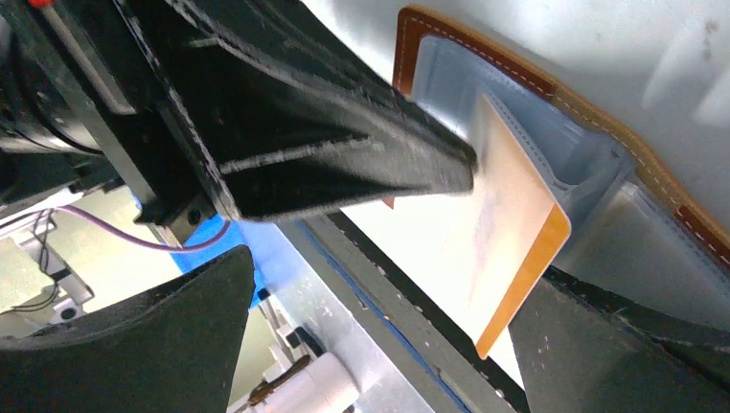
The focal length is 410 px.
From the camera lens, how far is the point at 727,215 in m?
0.091

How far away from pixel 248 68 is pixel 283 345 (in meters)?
0.966

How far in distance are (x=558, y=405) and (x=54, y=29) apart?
156 mm

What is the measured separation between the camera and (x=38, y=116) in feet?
0.459

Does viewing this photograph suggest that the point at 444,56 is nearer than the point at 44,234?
Yes

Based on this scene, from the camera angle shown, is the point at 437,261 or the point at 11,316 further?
the point at 11,316

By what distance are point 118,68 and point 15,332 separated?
842 millimetres

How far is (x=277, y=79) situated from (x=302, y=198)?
4.2 centimetres

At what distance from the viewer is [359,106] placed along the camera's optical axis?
0.118m

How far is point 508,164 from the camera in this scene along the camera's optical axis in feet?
0.388

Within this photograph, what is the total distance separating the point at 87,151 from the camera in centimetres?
15.5

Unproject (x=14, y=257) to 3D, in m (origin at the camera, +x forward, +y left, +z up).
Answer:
(0.775, 0.650, -0.094)

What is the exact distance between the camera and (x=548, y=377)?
0.341 ft

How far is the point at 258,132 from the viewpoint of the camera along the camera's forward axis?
0.136 meters

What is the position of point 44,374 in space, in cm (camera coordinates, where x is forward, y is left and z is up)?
(5.6, 4.3, -2.3)

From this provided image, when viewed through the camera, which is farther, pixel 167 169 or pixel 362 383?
pixel 362 383

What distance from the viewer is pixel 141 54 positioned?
112 mm

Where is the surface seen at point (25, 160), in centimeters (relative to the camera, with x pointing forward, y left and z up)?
(19.3, 15.8, 2.1)

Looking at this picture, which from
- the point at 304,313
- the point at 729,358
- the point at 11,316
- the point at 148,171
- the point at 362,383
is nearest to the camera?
the point at 729,358

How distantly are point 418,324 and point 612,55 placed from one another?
216 millimetres

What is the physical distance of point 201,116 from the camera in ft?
0.409

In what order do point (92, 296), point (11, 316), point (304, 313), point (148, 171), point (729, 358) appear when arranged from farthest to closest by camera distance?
point (92, 296) > point (11, 316) > point (304, 313) > point (148, 171) > point (729, 358)

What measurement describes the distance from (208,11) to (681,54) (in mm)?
109
